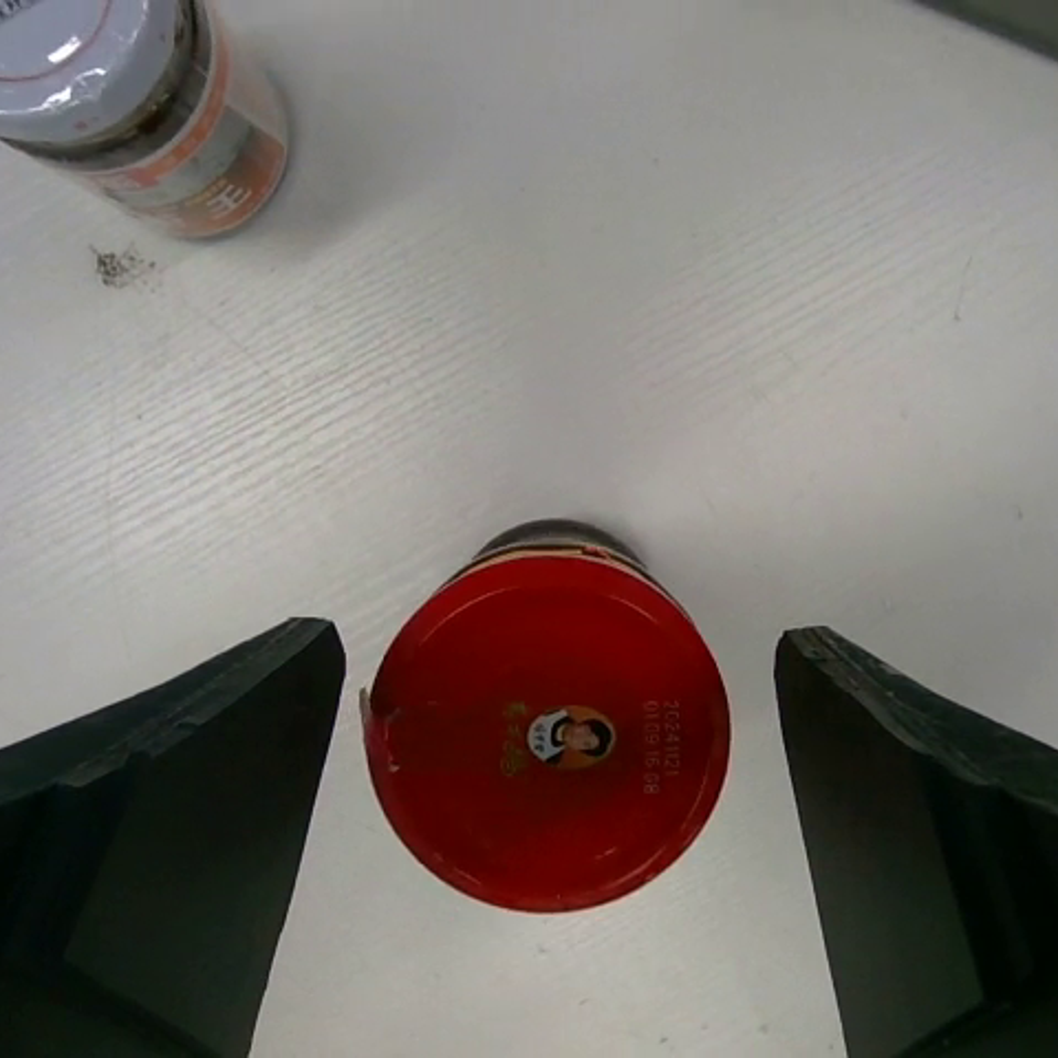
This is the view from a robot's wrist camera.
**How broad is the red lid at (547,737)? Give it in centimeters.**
6.4

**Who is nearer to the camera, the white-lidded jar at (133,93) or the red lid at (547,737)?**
red lid

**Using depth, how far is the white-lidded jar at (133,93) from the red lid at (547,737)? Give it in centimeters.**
16.4

